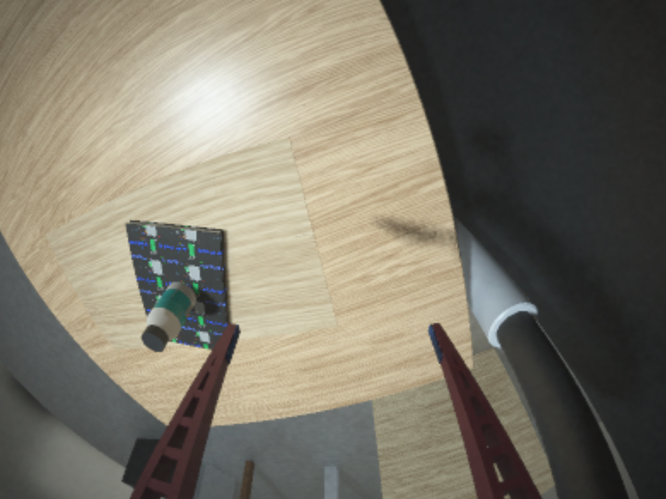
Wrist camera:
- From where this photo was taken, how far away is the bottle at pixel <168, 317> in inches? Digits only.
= 10.9
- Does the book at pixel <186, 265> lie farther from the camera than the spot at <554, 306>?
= No
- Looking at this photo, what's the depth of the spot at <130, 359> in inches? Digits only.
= 16.7
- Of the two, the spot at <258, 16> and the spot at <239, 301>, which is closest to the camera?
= spot at <258, 16>
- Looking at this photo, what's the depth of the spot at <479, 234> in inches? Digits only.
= 26.7
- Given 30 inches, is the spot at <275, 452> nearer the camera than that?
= No
